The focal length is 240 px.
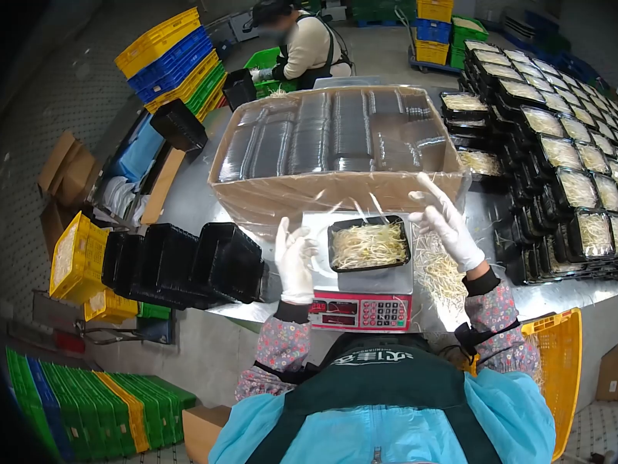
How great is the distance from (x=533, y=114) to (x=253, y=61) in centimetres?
171.7

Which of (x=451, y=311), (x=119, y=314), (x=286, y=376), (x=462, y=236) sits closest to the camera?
(x=462, y=236)

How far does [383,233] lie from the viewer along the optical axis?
0.513 metres

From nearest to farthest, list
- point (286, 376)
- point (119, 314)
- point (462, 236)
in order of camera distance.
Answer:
point (462, 236) → point (286, 376) → point (119, 314)

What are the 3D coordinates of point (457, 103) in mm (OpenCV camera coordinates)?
(502, -449, 617)

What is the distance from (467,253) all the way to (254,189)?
0.551 metres

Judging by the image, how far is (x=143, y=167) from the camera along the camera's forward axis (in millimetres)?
2215

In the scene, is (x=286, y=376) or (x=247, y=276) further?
(x=247, y=276)

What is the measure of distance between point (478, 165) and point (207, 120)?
151.8 cm

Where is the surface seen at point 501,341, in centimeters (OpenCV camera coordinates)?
(30.3, 18.1, 25.8)

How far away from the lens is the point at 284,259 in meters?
0.425

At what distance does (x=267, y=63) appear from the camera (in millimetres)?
1447

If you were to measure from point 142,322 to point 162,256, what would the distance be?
1516mm

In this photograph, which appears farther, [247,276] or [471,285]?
[247,276]

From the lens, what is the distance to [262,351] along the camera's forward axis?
38.9cm

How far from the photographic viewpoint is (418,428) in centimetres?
16.0

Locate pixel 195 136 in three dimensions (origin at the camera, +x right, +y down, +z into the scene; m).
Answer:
(-0.587, -0.474, 1.036)

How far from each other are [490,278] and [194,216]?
95.6 centimetres

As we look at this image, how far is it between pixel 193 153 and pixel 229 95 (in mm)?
353

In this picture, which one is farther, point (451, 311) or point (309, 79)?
point (309, 79)

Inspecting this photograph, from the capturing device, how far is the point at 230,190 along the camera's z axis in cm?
67.8

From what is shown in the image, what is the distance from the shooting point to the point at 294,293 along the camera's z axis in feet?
1.343

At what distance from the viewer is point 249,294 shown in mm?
634
